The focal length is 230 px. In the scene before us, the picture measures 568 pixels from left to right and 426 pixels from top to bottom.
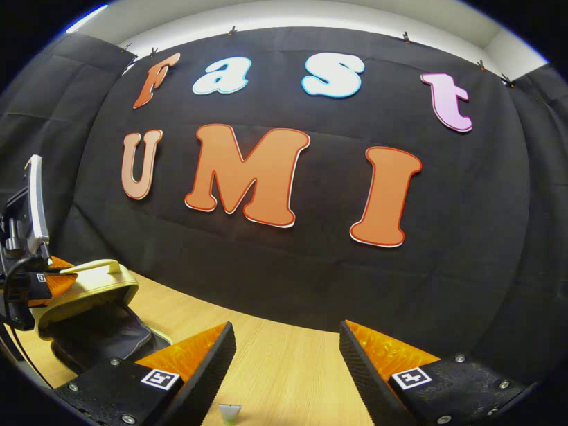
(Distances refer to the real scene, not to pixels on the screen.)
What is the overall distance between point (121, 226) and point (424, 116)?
3.967 feet

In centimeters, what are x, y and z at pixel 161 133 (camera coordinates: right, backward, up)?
(-45.5, -68.9, 34.3)

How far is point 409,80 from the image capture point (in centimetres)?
51.2

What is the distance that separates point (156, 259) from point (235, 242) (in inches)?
14.32

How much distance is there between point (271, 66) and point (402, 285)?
90.6cm

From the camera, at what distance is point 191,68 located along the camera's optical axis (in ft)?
2.20

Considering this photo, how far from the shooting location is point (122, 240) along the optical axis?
77.4 cm

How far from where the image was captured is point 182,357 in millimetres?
85

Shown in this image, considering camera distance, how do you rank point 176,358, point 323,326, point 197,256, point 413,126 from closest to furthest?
point 176,358
point 413,126
point 323,326
point 197,256

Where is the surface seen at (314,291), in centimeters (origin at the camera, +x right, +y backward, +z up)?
(9.1, -61.4, -26.1)

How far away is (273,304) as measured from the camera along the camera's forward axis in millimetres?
647

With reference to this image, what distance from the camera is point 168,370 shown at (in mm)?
69

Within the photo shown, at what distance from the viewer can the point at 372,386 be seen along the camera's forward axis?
2.52 inches

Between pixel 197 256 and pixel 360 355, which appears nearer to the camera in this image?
pixel 360 355

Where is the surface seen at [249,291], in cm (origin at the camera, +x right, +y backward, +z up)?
(-11.0, -66.2, -28.1)

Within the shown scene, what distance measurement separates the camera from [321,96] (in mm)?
580

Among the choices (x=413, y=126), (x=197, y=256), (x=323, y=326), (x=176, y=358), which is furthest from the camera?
(x=197, y=256)

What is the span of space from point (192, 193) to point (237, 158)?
19.4 cm

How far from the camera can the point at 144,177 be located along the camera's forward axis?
718mm

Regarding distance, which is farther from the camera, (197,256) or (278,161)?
(197,256)

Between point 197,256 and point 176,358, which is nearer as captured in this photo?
point 176,358

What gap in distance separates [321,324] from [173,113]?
3.237 ft

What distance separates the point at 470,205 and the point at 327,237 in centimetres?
46.7
